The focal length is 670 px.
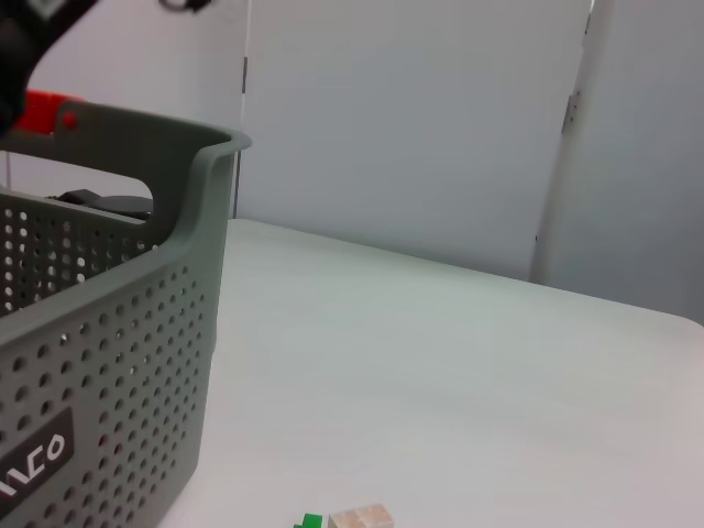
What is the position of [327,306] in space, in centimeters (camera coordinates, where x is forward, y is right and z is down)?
(65.8, -1.7, 3.7)

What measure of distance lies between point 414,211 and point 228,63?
0.296 metres

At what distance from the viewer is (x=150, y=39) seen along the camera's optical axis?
0.696 metres

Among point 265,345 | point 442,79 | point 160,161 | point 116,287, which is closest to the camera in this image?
point 116,287

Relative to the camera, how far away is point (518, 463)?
17.47 inches

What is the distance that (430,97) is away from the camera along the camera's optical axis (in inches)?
32.01

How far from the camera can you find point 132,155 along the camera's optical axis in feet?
1.245

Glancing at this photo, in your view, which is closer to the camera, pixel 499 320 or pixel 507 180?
pixel 499 320

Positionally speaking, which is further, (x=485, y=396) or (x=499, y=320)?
(x=499, y=320)

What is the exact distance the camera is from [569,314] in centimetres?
72.9

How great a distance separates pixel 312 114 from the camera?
849 mm

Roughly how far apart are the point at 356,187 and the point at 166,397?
58.9cm

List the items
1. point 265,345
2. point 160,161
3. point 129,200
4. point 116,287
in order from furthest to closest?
point 265,345 → point 129,200 → point 160,161 → point 116,287

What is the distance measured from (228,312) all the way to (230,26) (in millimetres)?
393

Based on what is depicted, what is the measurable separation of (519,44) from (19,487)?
2.344 feet

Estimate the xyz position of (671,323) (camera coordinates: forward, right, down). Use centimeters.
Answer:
(73.9, 35.7, 6.1)

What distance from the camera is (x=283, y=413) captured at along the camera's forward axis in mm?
463

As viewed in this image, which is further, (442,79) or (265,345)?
(442,79)

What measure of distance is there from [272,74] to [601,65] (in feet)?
1.274

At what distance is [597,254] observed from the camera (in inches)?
32.81

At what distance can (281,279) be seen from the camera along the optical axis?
71.1 centimetres

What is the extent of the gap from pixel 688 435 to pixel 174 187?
1.361ft

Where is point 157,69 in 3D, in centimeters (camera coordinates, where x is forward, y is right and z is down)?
(71.9, -19.8, -21.2)
